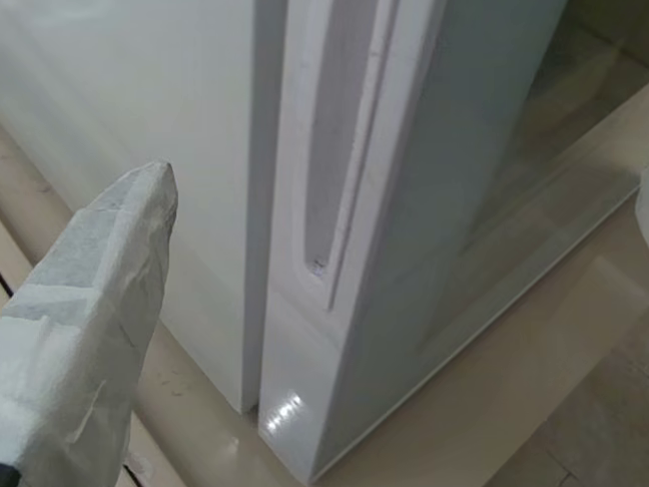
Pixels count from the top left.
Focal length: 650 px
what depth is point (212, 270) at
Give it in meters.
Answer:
0.278 m
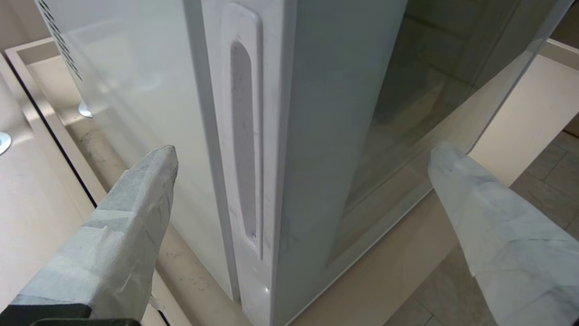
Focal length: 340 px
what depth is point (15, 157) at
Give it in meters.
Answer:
0.479 m
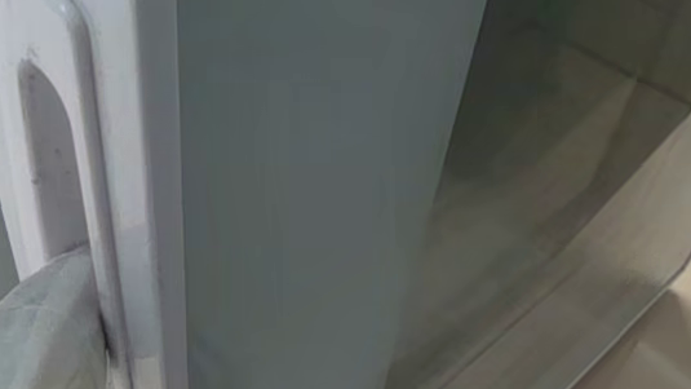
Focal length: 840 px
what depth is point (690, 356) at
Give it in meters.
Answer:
0.486 m
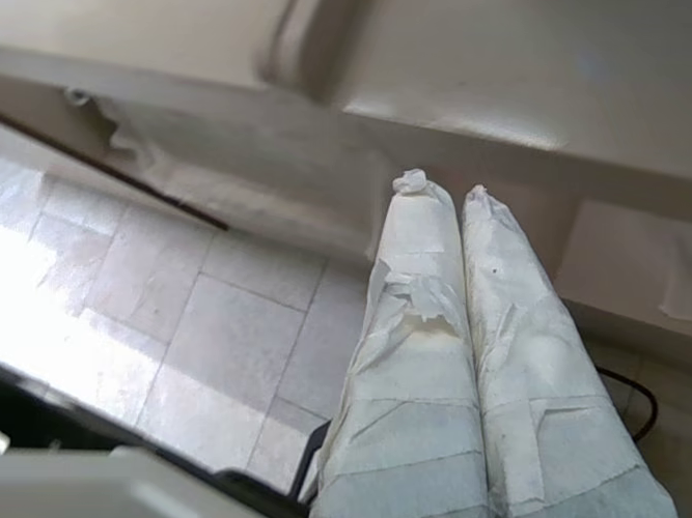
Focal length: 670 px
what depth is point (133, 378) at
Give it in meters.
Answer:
1.562 m
